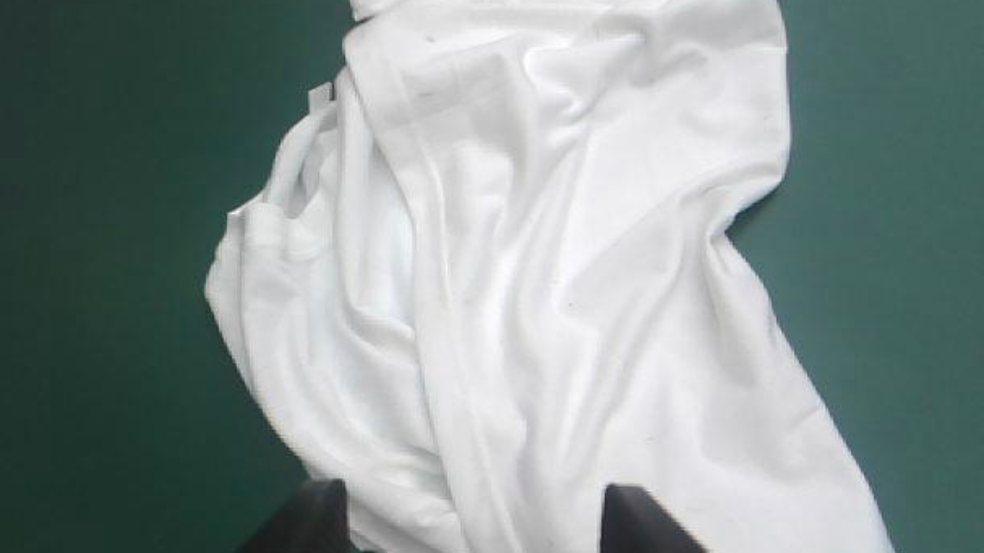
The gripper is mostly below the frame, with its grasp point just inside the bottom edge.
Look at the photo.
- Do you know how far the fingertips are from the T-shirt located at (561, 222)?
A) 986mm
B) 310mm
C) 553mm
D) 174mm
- B)
